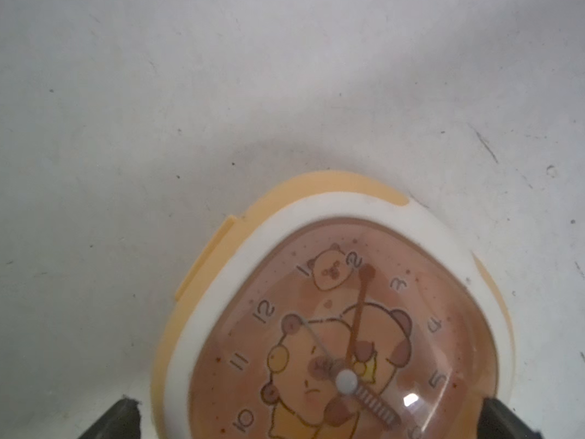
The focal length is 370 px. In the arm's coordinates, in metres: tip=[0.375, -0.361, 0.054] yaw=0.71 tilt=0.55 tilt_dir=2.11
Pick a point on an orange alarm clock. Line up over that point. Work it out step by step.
Orange alarm clock: at (335, 361)
Where the gripper would land: (297, 411)
Error right in the picture ≈ 0.010 m
Error up in the picture ≈ 0.011 m
Picture right, in the arm's axes = (cos(yaw), sin(yaw)) = (cos(0.71), sin(0.71)) = (0.758, 0.652)
Picture up, in the arm's axes = (-sin(yaw), cos(yaw)) = (-0.652, 0.758)
Move = error right · picture right + error up · picture up = 0.010 · (0.758, 0.652) + 0.011 · (-0.652, 0.758) = (0.000, 0.015) m
Goal = tip + move = (0.375, -0.361) + (0.000, 0.015) = (0.375, -0.346) m
Length of the move = √(0.000² + 0.015²) = 0.015 m
Already lined up (within 0.02 m)? 0.015 < 0.02, so yes
